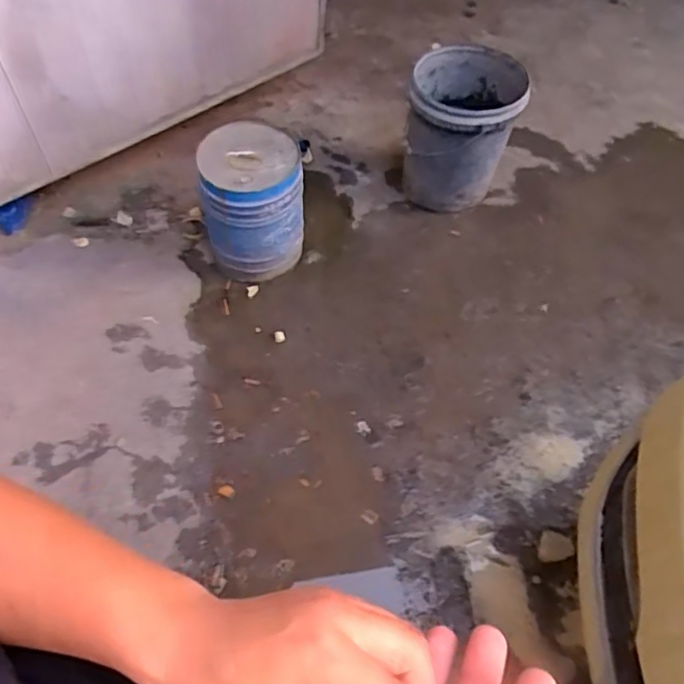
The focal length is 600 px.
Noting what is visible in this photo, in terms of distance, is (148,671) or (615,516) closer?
(148,671)

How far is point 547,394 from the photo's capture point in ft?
5.309

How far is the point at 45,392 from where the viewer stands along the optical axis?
1.411m

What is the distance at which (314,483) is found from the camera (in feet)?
4.765

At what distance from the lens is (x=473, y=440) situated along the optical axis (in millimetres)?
1508

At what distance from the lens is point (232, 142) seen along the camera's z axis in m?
1.565

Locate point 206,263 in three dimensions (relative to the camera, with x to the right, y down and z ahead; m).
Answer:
(-0.416, -0.240, 1.787)

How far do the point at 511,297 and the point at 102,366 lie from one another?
1.162m

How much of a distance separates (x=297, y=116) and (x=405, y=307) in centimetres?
101.9

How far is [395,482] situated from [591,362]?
0.662 m

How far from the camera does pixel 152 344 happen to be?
158.5cm

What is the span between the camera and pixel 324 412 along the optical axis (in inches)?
60.51

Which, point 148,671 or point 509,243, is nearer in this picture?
point 148,671

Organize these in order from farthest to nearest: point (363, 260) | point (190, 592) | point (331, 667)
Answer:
point (363, 260) → point (190, 592) → point (331, 667)

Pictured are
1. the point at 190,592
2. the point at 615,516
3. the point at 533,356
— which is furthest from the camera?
the point at 533,356

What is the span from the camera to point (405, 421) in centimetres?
152.2

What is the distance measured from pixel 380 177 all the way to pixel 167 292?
2.858ft

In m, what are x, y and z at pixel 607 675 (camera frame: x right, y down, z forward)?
(0.361, 0.457, 0.847)

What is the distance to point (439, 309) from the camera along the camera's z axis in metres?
1.752

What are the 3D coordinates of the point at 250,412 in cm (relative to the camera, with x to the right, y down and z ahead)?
(-24.1, 18.2, 153.4)

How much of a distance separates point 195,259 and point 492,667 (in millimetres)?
1601

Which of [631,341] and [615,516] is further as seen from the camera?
[631,341]

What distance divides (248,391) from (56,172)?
0.888 metres
